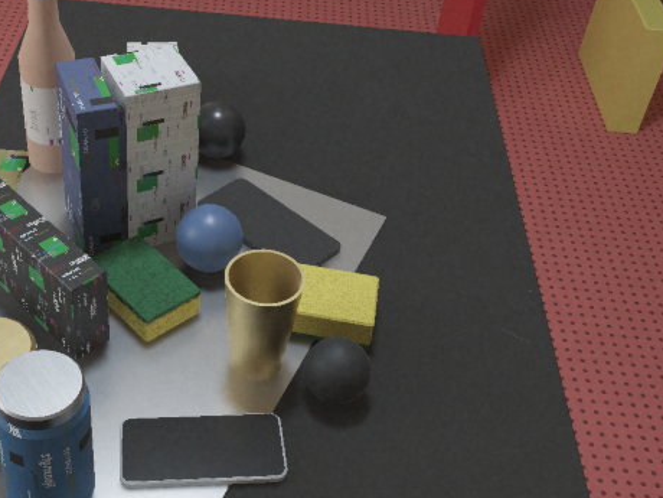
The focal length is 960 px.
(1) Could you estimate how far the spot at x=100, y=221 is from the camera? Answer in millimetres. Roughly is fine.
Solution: 951 millimeters
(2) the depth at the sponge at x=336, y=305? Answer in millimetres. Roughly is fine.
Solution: 936 millimeters
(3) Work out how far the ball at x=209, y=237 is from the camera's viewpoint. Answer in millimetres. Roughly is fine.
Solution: 951 millimeters
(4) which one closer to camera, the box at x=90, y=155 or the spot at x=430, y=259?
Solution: the box at x=90, y=155
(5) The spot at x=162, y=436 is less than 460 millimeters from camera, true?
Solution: no
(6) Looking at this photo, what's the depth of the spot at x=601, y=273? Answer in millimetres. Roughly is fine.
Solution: 2469 millimeters
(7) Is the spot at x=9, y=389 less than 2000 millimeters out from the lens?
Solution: yes
